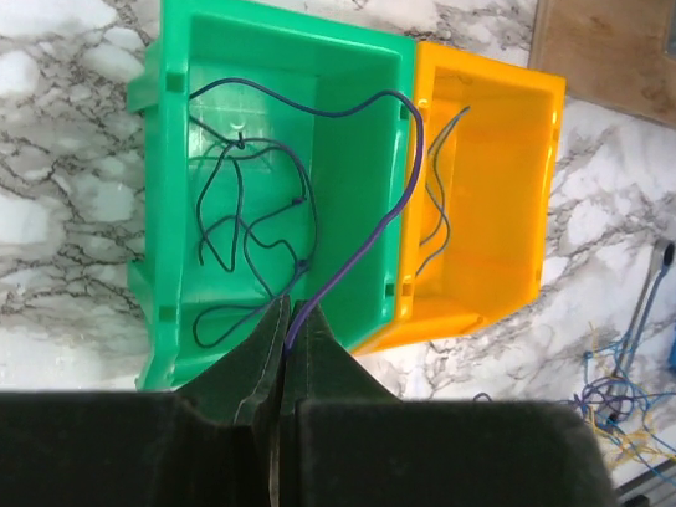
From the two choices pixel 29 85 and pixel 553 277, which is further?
pixel 553 277

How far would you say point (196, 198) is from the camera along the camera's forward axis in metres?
0.265

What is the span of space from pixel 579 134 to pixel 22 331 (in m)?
0.454

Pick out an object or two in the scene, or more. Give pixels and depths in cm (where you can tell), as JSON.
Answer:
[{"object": "green bin", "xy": [165, 170], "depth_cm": 18.1}, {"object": "single purple strand", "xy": [369, 242]}]

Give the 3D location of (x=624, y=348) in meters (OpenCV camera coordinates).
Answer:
(0.321, 0.107, 0.555)

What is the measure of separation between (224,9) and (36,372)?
0.197 meters

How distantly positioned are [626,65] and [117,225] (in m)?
0.451

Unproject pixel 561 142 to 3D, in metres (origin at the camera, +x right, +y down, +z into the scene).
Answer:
(0.196, -0.098, 0.433)

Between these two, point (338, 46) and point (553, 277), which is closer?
point (338, 46)

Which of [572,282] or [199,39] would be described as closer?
[199,39]

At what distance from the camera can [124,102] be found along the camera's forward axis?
0.787ft

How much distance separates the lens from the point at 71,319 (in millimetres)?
244

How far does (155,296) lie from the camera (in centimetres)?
18.9

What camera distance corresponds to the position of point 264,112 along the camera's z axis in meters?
0.277

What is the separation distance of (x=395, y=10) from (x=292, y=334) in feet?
0.908

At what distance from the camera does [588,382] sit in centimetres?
52.9

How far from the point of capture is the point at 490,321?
0.344 m

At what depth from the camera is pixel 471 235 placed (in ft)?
1.159
